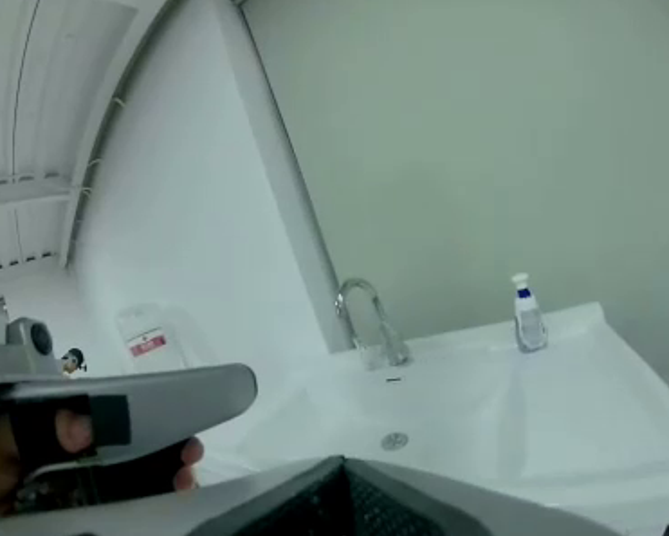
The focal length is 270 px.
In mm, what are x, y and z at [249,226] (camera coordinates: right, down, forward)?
(-302, -153, 977)

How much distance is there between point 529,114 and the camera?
621 millimetres

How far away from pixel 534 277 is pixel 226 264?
1.074 meters

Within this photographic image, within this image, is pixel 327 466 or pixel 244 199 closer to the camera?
pixel 327 466

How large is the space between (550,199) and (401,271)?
1.592ft

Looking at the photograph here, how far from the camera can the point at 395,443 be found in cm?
50.4

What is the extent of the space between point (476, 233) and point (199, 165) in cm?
108.6

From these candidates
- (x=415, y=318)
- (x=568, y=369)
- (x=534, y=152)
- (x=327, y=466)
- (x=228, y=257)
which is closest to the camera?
(x=327, y=466)

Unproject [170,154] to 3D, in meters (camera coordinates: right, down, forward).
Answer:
(-0.782, -0.571, 1.219)

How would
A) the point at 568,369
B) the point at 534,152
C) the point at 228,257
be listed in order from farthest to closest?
the point at 228,257, the point at 534,152, the point at 568,369

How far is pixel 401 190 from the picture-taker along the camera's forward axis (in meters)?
0.838

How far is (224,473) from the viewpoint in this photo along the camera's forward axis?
0.415 meters

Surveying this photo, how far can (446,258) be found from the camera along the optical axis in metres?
0.785

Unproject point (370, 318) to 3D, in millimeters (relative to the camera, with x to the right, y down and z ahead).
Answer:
(125, 174, 926)

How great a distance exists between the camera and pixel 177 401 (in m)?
0.096

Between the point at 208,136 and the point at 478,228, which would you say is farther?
the point at 208,136

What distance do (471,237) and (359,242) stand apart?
1.184 ft

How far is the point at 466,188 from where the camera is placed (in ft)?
2.416

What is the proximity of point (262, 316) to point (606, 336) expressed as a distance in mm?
1020

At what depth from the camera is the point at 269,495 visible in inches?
2.49

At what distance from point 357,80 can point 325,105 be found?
14.1 centimetres

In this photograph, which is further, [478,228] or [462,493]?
[478,228]

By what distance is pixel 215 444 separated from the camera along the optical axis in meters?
0.516
